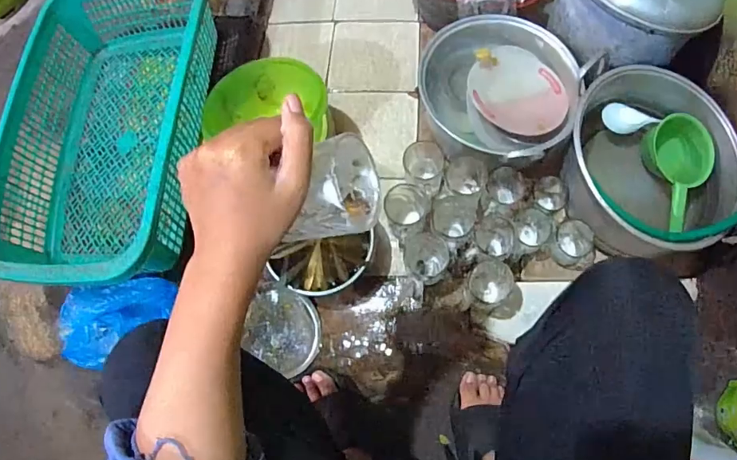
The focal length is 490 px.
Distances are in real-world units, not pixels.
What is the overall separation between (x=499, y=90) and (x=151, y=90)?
27.96 inches

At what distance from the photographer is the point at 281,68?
860mm

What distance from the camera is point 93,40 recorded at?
3.067ft

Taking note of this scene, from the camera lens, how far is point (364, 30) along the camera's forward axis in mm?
1071

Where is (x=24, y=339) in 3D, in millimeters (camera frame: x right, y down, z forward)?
(-746, 221, 843)

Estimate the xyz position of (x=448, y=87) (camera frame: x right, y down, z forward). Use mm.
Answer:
(145, -266, 880)

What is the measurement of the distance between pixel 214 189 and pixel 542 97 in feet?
2.39

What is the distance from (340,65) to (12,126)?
708 millimetres

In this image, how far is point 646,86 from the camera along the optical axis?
0.78 meters

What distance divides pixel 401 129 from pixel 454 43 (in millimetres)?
211

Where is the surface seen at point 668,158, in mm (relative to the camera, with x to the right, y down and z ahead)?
(599, -150, 853)

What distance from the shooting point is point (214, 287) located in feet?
1.05

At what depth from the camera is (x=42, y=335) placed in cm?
85.1

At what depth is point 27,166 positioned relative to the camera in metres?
0.81

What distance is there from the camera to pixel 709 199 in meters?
0.78

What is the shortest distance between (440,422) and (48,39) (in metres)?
1.06

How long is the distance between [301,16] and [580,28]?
2.050 ft

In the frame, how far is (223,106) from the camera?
863 mm
